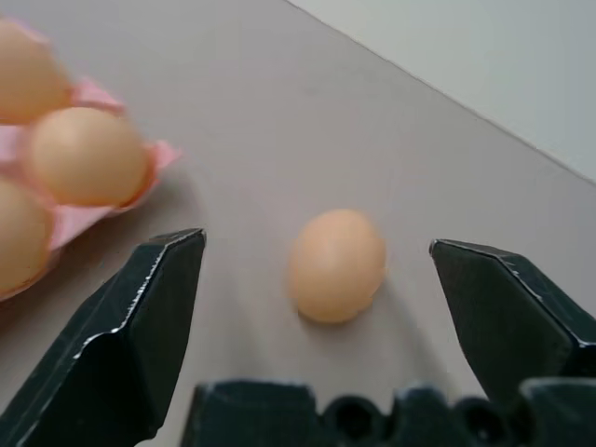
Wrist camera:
Input: How far is the point at x=77, y=157 from me, looking through this camera?
a. 22.9 cm
b. 7.7 cm
c. 4.4 cm
d. 13.2 cm
Output: d. 13.2 cm
Input: what is distance of the point at x=248, y=386 to the camera
a. 9.8 cm
b. 5.3 cm
Output: b. 5.3 cm
Input: Estimate the real-world distance between the point at x=124, y=209 and the point at x=155, y=390.
a. 9.7 cm
b. 4.8 cm
c. 1.2 cm
d. 2.4 cm
Output: a. 9.7 cm
Input: Which one is deeper in the image, the point at x=155, y=390 or the point at x=441, y=243?
a. the point at x=441, y=243
b. the point at x=155, y=390
Output: a. the point at x=441, y=243
Input: Would you say the point at x=43, y=77 lies more than 7 cm from where the camera is?
a. Yes
b. No
Output: a. Yes
Input: How far apart, point to point, are the point at x=441, y=243 and the point at x=248, y=386?
a. 6.7 cm
b. 14.5 cm
Output: a. 6.7 cm
